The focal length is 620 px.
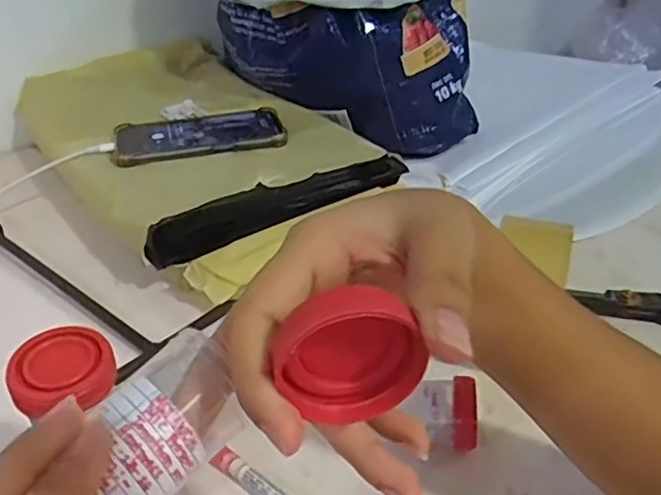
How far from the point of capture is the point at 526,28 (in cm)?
137.4

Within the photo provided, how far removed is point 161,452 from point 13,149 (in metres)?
0.688

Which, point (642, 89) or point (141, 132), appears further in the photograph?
point (642, 89)

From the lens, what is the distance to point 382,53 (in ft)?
2.104

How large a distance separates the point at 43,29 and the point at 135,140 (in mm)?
233

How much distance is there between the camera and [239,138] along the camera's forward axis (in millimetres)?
623

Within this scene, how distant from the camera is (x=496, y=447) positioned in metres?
0.391

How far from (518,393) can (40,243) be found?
1.576 ft

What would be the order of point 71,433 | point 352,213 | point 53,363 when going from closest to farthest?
point 71,433 < point 352,213 < point 53,363

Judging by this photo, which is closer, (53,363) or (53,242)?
(53,363)

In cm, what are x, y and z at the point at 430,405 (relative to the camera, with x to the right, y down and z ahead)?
(6.1, 9.6, 37.8)

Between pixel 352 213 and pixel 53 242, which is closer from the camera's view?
pixel 352 213

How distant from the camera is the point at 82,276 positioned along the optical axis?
54.9 cm

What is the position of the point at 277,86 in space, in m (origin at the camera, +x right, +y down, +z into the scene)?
(-0.058, -0.178, 0.690)

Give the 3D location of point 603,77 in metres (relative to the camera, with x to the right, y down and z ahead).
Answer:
(0.379, -0.235, 0.865)

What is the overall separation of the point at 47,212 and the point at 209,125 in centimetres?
19.1

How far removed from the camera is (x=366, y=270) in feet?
0.703

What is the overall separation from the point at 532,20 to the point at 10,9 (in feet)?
3.460

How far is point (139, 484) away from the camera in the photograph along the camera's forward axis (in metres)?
0.183

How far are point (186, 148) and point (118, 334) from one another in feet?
0.684

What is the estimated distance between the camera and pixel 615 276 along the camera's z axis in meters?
0.545

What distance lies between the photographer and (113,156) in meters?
0.604

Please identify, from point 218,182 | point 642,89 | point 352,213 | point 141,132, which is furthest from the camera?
point 642,89
